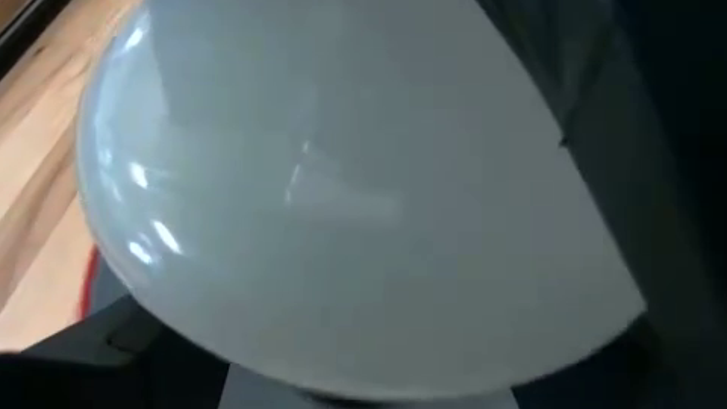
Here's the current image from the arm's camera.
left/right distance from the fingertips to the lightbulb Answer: Left by 0.6 cm.
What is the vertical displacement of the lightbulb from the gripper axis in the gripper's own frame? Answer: Up by 3.2 cm.
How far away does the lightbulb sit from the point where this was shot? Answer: About 6.5 cm.
